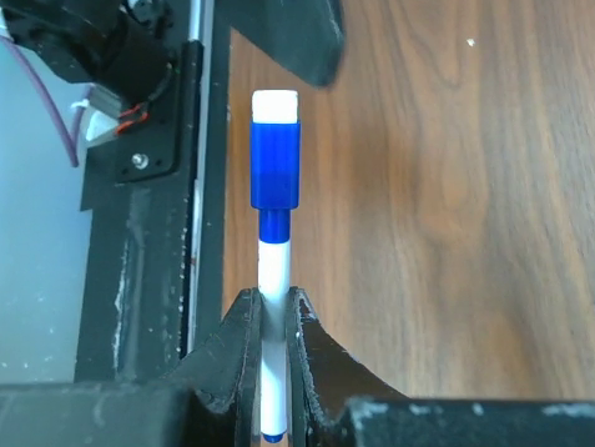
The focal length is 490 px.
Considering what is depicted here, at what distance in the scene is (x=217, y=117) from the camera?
0.422 metres

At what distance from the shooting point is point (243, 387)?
7.6 cm

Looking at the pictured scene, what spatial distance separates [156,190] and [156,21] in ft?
0.563

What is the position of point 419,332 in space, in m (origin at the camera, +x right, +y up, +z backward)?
(0.073, -0.066, -0.296)

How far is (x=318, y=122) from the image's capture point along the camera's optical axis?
0.371 meters

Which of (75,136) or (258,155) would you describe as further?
(75,136)

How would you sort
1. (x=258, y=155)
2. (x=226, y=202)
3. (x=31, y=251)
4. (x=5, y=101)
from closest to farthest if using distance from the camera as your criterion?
(x=258, y=155), (x=226, y=202), (x=31, y=251), (x=5, y=101)

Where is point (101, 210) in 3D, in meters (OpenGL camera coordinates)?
(-0.181, 0.012, -0.446)

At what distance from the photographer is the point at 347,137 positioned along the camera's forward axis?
35.7 cm

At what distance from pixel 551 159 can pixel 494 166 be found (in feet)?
0.102

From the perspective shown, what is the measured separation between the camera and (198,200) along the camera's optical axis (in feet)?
1.344

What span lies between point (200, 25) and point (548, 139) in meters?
0.320

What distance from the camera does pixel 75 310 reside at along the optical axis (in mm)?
428

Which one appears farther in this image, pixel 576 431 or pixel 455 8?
pixel 455 8

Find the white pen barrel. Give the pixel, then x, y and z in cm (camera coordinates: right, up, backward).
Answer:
[270, 277], at (-0.8, -1.5, -13.5)

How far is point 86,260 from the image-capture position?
438 mm

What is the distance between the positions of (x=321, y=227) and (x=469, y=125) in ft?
0.384

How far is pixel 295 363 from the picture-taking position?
0.299 feet
